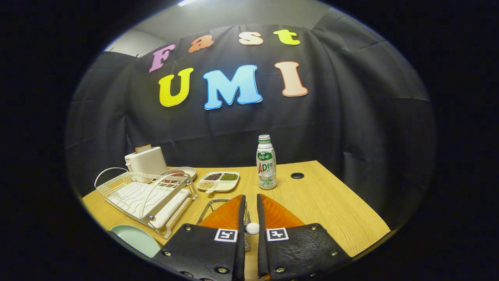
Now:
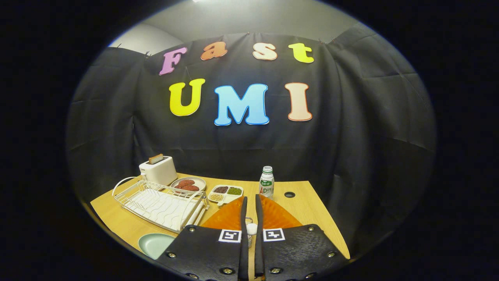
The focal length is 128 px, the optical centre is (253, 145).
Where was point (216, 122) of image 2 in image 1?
[207, 106]
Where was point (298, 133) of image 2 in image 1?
[295, 109]
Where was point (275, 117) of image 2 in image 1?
[268, 94]
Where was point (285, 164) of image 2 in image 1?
[286, 143]
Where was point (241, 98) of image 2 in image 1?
[230, 80]
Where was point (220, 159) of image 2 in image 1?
[213, 147]
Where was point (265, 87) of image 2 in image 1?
[254, 67]
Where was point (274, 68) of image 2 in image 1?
[261, 51]
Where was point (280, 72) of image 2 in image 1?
[268, 54]
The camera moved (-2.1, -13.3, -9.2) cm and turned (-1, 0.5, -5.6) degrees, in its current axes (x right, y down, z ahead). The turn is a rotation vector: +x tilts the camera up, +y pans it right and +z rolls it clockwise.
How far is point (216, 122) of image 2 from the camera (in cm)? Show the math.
Match in image 1: (207, 106)
Lens distortion: too large to triangulate
Depth ≈ 78.7 cm
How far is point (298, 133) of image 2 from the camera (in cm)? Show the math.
Match in image 1: (295, 109)
Lens distortion: too large to triangulate
Depth ≈ 78.0 cm
